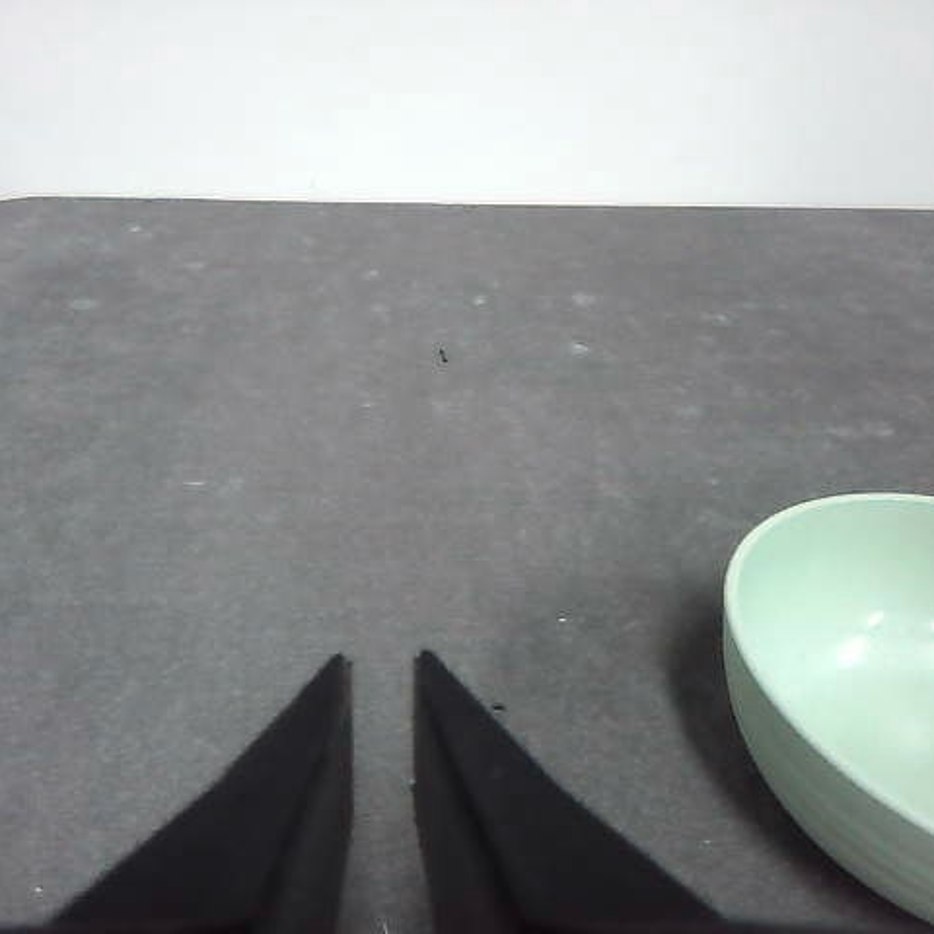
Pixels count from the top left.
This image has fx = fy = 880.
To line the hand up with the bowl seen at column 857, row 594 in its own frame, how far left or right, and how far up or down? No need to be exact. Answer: right by 15 cm, down by 6 cm
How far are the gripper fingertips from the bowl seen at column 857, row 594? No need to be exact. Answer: approx 21 cm
